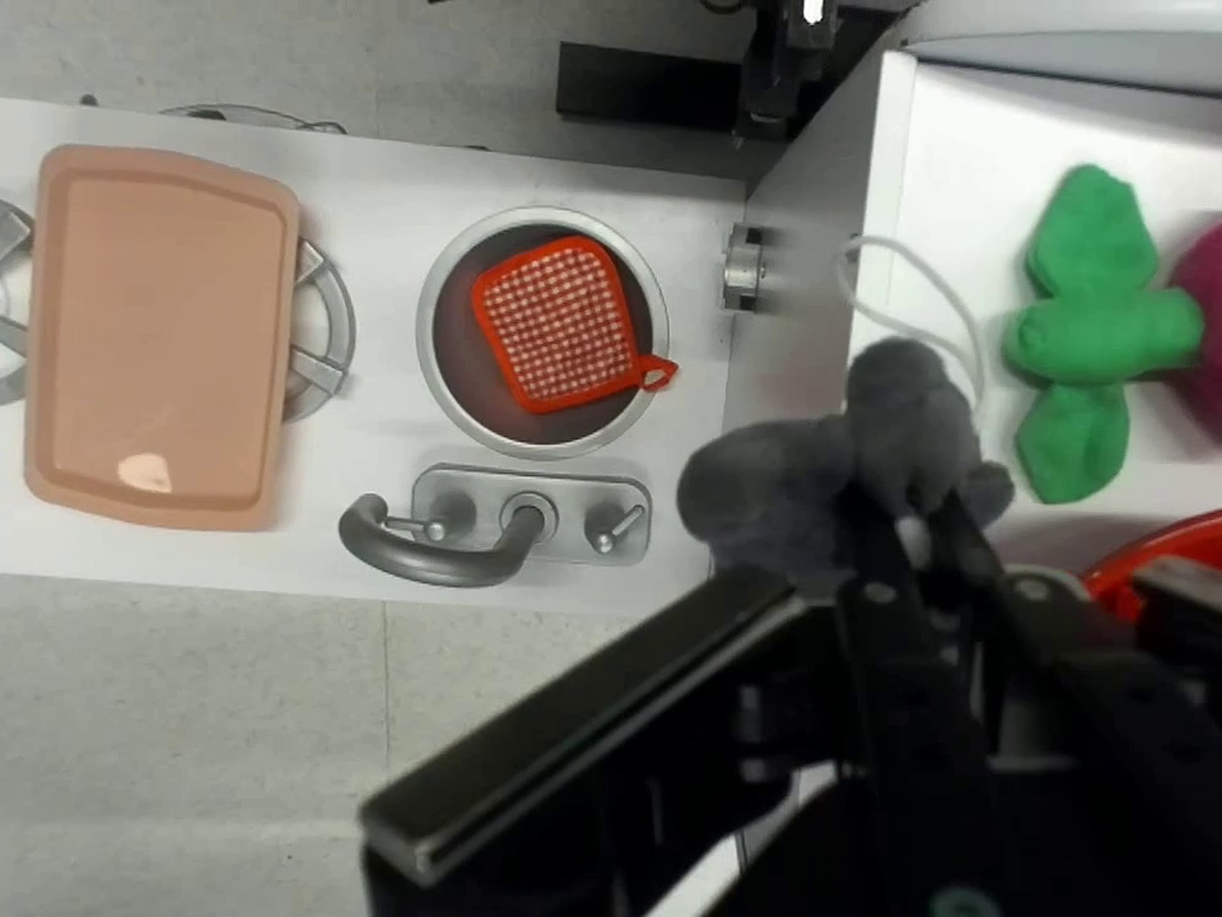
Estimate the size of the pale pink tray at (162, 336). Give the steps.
Physical size ≈ 22.7 cm
Opposite edges: (147, 524), (174, 153)
Size in pixels = √((174 - 147)² + (524 - 153)²) = 372 px
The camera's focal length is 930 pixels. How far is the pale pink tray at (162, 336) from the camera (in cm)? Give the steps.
Depth = focal length × physical size / size in pixels = 930 × 22.7 / 372 = 56.8 cm
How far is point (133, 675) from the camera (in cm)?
110.0
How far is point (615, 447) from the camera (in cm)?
63.0
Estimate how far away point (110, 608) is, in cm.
108.8
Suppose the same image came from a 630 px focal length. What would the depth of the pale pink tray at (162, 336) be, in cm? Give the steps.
Depth = focal length × physical size / size in pixels = 630 × 22.7 / 372 = 38.4 cm
